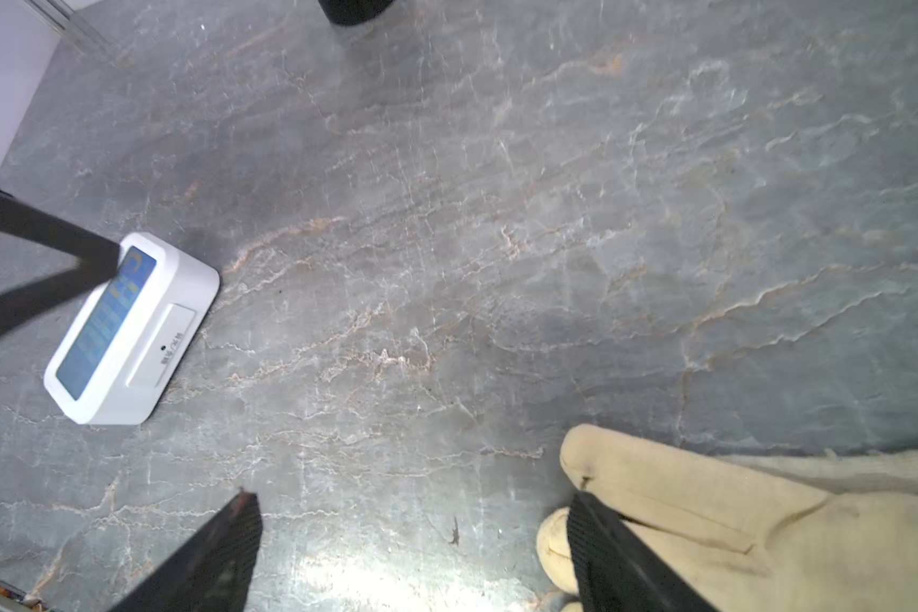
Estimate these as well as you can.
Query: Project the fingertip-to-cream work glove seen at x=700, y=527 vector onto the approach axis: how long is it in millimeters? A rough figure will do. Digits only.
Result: 42
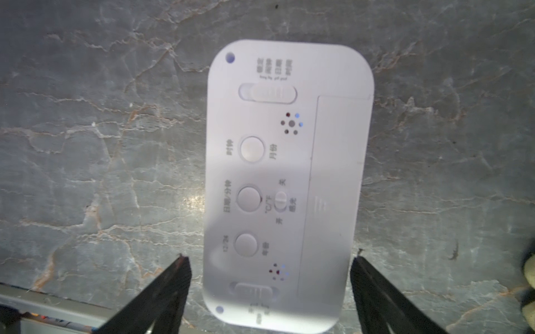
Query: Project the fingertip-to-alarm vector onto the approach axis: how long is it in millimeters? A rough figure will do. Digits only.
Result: 15
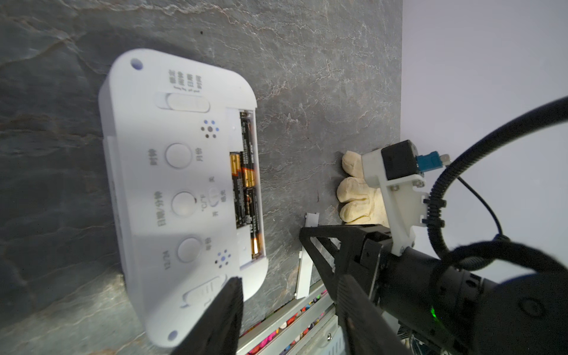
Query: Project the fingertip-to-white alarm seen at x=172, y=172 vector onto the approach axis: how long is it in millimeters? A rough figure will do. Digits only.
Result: 23
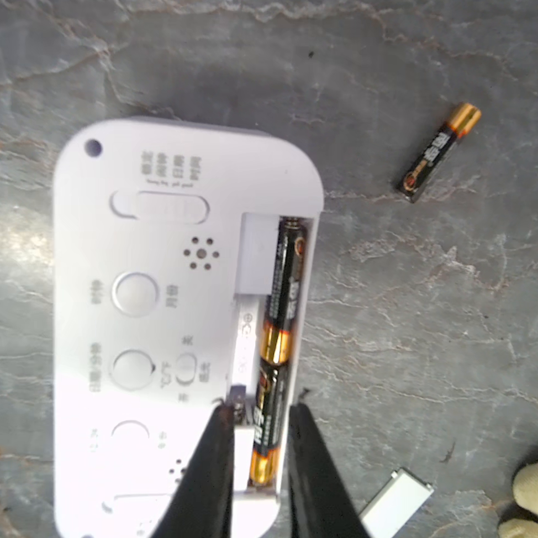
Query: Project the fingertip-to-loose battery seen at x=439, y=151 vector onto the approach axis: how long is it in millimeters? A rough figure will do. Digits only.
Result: 86
